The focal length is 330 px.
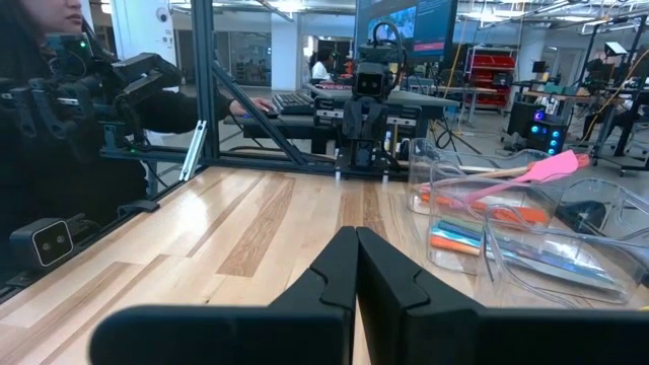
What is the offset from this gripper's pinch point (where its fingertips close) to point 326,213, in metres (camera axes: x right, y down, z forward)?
(-0.008, 0.033, 0.464)

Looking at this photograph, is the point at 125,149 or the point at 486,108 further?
the point at 486,108

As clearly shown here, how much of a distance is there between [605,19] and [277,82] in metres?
4.672

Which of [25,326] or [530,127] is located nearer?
[25,326]

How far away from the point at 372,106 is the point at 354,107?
3.2 cm

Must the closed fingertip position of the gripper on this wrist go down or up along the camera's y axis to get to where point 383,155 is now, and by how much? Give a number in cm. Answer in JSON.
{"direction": "up", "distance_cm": 8.4}

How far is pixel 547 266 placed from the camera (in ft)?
1.456

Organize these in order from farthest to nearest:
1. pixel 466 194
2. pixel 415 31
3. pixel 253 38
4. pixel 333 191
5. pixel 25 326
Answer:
pixel 253 38, pixel 415 31, pixel 333 191, pixel 466 194, pixel 25 326

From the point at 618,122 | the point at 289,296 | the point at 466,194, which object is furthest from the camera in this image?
the point at 618,122

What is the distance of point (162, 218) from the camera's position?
0.523m

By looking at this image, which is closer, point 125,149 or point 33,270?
point 33,270

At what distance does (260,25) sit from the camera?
4.981 meters

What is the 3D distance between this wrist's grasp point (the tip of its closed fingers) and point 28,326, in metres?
0.364

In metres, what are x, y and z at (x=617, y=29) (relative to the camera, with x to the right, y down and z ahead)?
(3.964, -2.086, 4.466)

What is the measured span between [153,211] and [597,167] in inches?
193.13

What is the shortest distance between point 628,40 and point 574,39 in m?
0.580

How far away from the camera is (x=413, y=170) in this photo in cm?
68.8

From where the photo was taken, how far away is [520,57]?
486.6 centimetres

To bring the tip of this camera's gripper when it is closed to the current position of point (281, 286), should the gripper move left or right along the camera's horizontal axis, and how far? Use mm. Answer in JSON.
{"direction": "left", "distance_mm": 61}

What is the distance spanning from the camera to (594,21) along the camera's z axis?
14.982ft

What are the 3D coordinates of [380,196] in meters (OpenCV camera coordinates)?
(0.112, 0.025, 0.664)

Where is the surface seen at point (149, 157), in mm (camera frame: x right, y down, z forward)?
(-418, -62, 786)

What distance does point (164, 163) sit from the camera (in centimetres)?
79.5

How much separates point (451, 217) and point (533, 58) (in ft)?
18.003

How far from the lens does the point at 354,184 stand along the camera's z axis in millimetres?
722

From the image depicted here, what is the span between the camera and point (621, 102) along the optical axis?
401.4cm

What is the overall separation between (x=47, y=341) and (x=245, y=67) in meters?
5.328
